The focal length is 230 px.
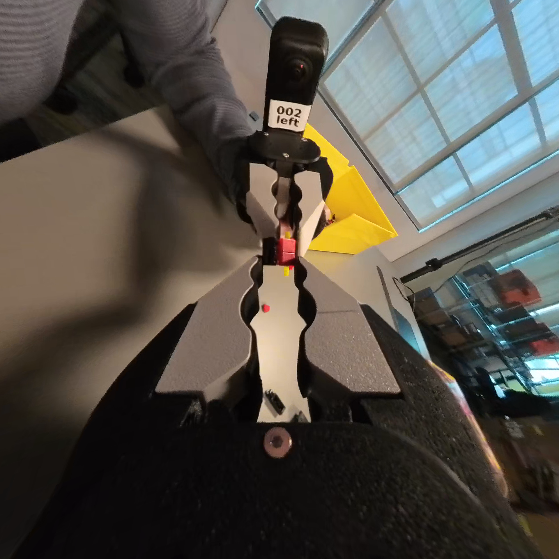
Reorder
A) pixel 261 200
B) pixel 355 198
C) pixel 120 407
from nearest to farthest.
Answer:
pixel 120 407 → pixel 261 200 → pixel 355 198

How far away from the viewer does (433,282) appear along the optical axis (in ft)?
10.695

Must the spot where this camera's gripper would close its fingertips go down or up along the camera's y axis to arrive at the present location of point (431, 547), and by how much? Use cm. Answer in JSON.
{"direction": "down", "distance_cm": 5.6}

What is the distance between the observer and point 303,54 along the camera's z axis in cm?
17.7

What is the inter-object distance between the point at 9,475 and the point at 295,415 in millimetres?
175

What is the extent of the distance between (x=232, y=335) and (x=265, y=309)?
0.551 feet

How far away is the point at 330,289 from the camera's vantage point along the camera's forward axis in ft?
0.343

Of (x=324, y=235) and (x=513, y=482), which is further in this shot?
(x=513, y=482)

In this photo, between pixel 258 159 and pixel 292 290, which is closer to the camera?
pixel 258 159

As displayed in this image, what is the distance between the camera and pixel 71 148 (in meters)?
0.185

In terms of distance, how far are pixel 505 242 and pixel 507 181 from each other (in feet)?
2.276

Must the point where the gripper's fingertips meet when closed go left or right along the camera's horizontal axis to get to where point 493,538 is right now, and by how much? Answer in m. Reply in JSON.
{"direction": "right", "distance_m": 0.036}

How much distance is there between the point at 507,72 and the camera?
82.27 inches

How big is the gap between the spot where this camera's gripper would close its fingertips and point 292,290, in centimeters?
15.8

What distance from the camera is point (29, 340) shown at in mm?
118

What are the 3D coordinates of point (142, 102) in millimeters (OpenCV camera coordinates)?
(-835, -1079, 1426)

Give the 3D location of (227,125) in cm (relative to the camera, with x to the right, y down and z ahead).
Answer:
(-6.4, -18.9, 28.7)

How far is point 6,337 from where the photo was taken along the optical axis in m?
0.113

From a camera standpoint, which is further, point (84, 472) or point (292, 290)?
point (292, 290)

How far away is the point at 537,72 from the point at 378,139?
1.337 metres

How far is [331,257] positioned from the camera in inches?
18.33

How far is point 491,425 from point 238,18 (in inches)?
195.68

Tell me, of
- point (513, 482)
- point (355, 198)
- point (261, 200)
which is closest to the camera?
point (261, 200)

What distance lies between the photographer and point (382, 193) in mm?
2886

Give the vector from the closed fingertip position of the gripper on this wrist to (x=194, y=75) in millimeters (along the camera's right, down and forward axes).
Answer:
(-103, -233, 130)

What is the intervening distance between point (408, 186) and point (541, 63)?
51.37 inches

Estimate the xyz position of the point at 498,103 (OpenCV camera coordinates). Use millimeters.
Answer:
(2095, -1678, 2240)
